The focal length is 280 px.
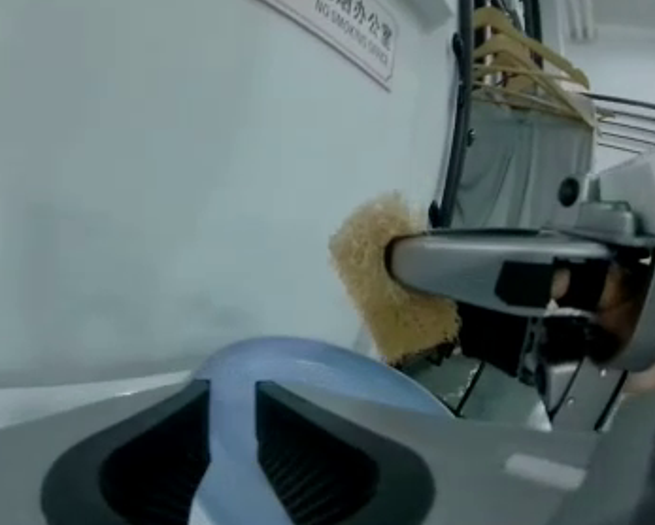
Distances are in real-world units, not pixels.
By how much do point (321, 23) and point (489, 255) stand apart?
29.7 cm

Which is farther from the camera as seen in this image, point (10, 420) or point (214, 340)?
point (214, 340)

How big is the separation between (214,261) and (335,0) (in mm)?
328

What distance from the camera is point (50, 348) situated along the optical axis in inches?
6.04

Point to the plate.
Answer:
[340,380]

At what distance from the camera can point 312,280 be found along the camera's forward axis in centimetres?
36.7

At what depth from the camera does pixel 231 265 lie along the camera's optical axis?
0.884 feet

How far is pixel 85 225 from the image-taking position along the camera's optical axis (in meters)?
0.156

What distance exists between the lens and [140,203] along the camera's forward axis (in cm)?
18.5

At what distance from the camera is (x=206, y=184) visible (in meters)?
0.224

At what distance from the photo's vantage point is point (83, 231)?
0.156 m

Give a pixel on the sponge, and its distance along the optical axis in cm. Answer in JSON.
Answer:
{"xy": [382, 282], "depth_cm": 15.5}

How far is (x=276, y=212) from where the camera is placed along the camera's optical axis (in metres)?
0.292

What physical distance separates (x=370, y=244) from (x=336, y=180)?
0.701 ft

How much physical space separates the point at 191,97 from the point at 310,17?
170 mm

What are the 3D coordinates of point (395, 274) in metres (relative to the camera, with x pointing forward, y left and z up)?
(0.152, -0.035, -0.006)

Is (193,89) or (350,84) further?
(350,84)

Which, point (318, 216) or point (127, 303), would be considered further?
point (318, 216)

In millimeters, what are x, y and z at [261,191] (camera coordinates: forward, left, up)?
(270, 63, 70)
